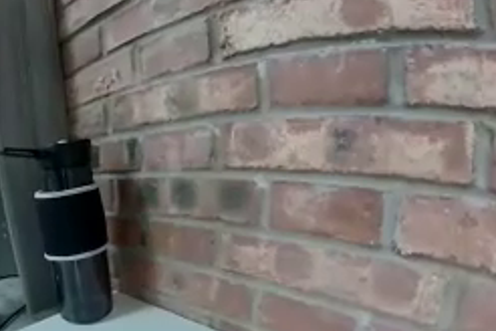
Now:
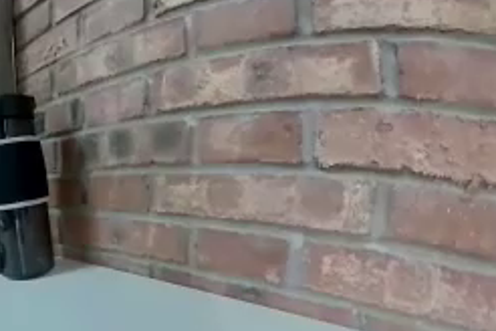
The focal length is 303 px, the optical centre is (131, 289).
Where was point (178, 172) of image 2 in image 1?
[246, 233]
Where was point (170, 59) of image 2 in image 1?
[240, 111]
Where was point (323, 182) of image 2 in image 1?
[399, 269]
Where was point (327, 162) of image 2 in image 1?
[405, 249]
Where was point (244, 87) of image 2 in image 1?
[324, 156]
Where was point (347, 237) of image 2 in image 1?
[415, 324]
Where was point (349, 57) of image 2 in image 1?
[442, 138]
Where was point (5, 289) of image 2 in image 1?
out of view
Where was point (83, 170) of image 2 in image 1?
[142, 213]
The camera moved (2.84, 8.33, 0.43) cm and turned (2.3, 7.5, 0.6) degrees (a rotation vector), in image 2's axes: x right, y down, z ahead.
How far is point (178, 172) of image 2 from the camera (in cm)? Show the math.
In image 1: (246, 233)
Lens distortion: too large to triangulate
Depth: about 33.0 cm
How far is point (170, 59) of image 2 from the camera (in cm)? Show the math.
In image 1: (240, 111)
Lens distortion: too large to triangulate
Depth: about 28.6 cm
